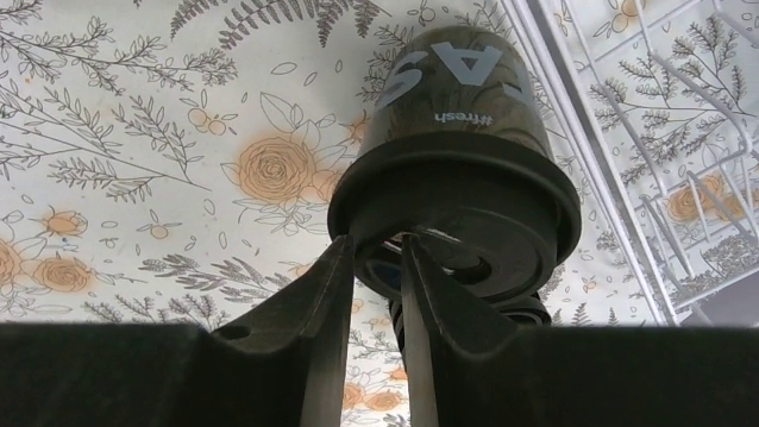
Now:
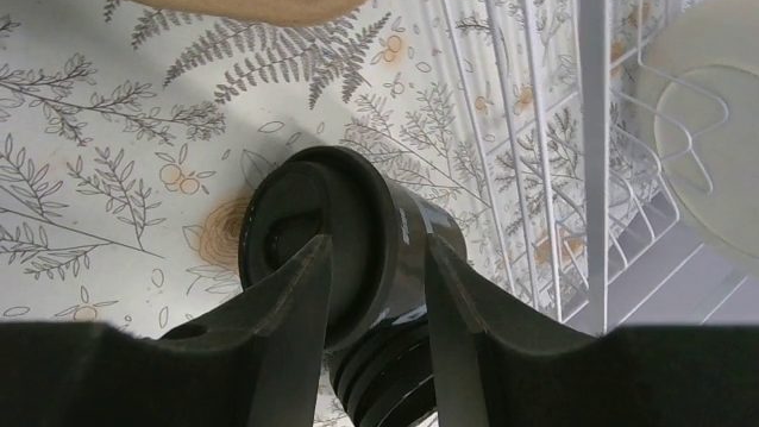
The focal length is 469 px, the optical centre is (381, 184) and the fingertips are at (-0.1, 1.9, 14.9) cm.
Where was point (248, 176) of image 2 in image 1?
[271, 117]
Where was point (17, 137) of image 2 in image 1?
[70, 90]
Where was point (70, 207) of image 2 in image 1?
[124, 146]
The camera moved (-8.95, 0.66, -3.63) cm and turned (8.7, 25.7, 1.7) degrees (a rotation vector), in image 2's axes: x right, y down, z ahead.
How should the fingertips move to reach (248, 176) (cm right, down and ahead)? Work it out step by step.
In image 1: (271, 117)
Lens distortion: small
Without the rotation = (271, 117) rotated by (-8.7, -25.7, -1.7) degrees = (4, 190)
Shift in x = 4 - 248 = -244 px
Pixels from centre = 4 - 381 = -377 px
Depth = (focal length × move right - pixels from centre × move ahead) / shift = (469 × (-8.95) - (-377) × (-3.63)) / (-244) = (-4197.55 - 1368.51) / (-244) = -5566.06 / (-244) = 22.8 cm
Right of the camera = (x - centre x) × depth / focal length = (248 - 381) × 22.8 / 469 = -6.5 cm
Down from the camera = (y - centre y) × depth / focal length = (176 - 184) × 22.8 / 469 = -0.4 cm
Offset = (right, down, depth) - fingertips = (-6.5, -0.4, 22.8) - (-0.1, 1.9, 14.9) = (-6.4, -2.3, 7.9) cm
Would closing now pinch that exact spot? no
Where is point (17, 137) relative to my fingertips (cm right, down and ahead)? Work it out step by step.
In image 1: (70, 90)
Lens distortion: small
Without the rotation = (70, 90) rotated by (-8.7, -25.7, -1.7) degrees = (-393, 148)
Shift in x = -393 - 17 = -410 px
Pixels from centre = -393 - 381 = -774 px
Depth = (focal length × move right - pixels from centre × move ahead) / shift = (469 × (-8.95) - (-774) × (-3.63)) / (-410) = (-4197.55 - 2809.62) / (-410) = -7007.17 / (-410) = 17.1 cm
Right of the camera ≈ -13.5 cm
Down from the camera ≈ -1.8 cm
Offset = (right, down, depth) - fingertips = (-13.5, -1.8, 17.1) - (-0.1, 1.9, 14.9) = (-13.4, -3.7, 2.2) cm
Would closing now pinch that exact spot? no
